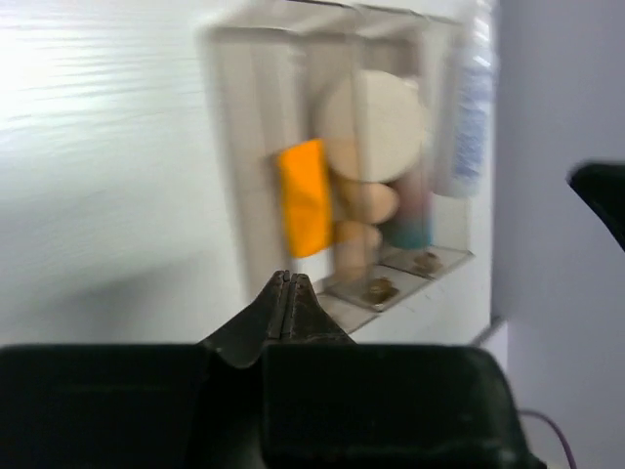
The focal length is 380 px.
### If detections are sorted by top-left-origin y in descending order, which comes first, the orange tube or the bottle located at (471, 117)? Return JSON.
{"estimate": "the orange tube"}

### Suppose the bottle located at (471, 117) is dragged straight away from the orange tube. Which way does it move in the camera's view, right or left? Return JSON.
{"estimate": "right"}

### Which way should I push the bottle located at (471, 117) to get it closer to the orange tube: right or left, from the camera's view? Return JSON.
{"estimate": "left"}

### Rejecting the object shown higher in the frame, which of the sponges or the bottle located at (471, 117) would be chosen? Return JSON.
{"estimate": "the sponges"}

